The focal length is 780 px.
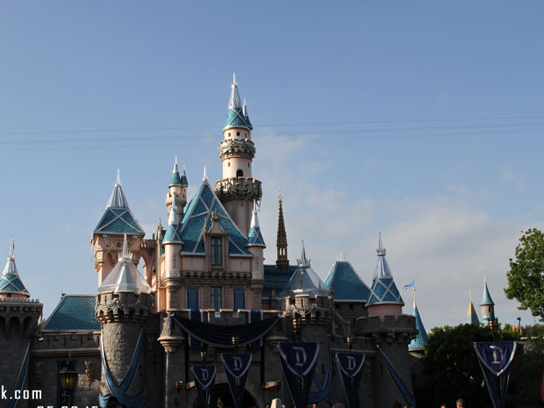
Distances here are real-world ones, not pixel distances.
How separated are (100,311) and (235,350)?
7.55 metres

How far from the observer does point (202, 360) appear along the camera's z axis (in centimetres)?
4107

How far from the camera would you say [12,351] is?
41731 mm

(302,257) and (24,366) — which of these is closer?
(24,366)

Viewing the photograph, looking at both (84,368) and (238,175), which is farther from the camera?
(238,175)

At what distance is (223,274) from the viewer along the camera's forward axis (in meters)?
48.1

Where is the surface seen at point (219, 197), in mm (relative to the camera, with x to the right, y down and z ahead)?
(-3788, -440, 56486)

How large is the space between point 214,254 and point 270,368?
9408 millimetres

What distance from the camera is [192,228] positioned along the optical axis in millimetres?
49277

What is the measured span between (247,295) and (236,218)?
8.68 meters

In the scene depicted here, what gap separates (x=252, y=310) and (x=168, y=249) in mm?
7938

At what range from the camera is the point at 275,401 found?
26164 mm

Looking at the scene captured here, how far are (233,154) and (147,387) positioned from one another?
68.2 feet

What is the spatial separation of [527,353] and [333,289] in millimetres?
12857

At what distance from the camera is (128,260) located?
4439cm

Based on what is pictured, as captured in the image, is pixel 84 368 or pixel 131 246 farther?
pixel 131 246

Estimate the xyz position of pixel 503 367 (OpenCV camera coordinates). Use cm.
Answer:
(790, 559, 2722)

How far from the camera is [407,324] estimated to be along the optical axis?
48.3 m

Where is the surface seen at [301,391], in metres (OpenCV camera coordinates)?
(1.36, 8.74, 36.78)

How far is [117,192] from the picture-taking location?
2083 inches

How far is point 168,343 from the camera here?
4076cm
